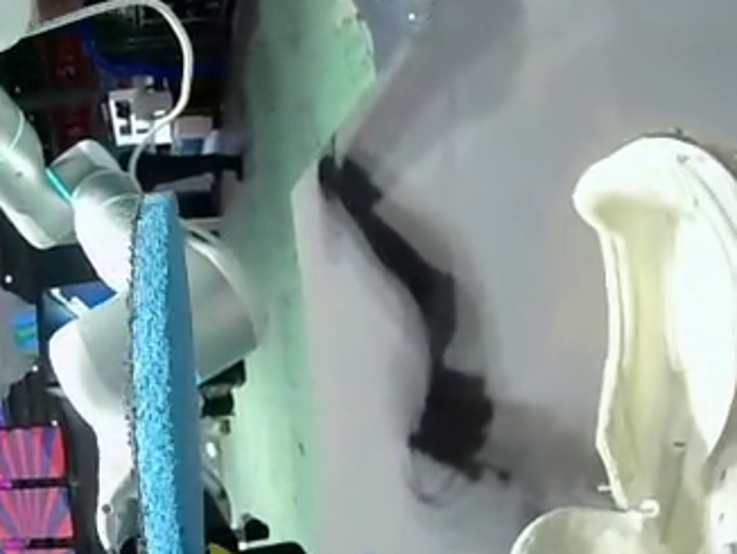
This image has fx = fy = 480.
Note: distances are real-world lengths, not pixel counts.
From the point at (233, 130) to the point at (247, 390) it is 2.9 m.
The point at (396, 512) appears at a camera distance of 0.6 m.
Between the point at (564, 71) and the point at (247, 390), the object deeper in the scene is the point at (247, 390).
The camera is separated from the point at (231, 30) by 4.7 m.
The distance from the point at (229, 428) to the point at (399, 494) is 6.2 m.
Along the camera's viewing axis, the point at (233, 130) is 4.9 m out.
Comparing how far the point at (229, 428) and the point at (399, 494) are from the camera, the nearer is the point at (399, 494).
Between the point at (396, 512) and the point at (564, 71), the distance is 0.5 m.
